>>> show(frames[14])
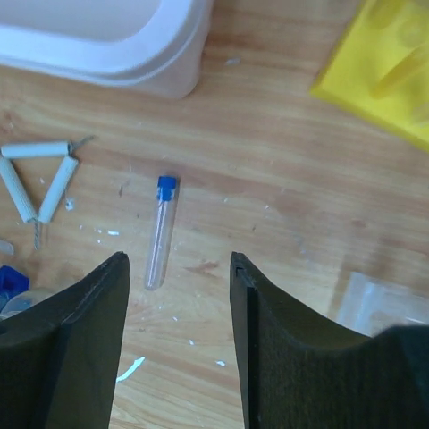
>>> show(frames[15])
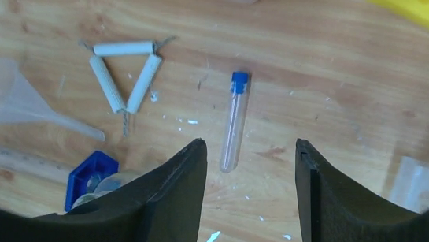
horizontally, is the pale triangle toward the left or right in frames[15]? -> left
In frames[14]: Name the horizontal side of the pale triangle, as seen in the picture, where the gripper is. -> right
